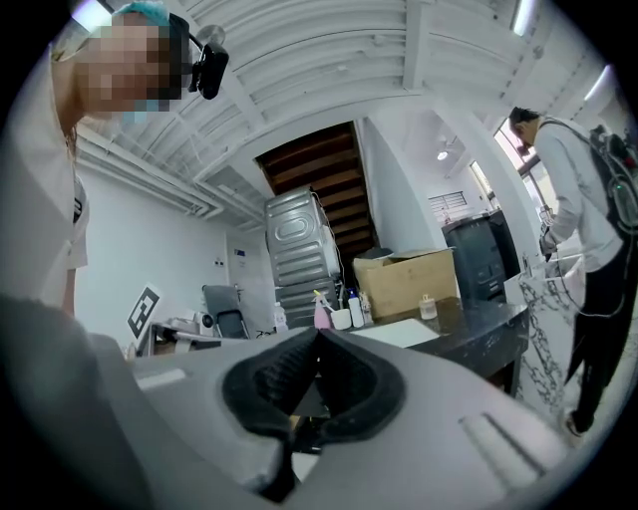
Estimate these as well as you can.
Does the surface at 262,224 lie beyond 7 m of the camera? No.
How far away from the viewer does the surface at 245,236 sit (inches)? Its depth is about 124.4 in.
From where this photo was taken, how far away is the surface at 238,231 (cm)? Around 296.5 cm.
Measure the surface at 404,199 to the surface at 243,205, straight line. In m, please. approx 2.293 m
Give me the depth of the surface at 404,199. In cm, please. About 122.9 cm.
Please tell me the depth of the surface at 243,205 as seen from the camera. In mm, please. That's 2265 mm.
